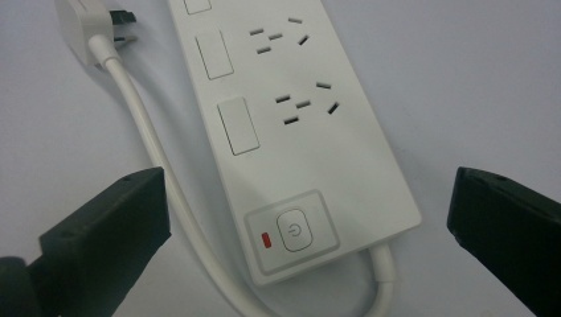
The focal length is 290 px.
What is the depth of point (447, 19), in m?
0.194
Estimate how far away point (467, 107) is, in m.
0.177
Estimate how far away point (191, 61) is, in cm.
15.5
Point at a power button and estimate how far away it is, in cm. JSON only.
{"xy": [294, 231], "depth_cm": 13.0}
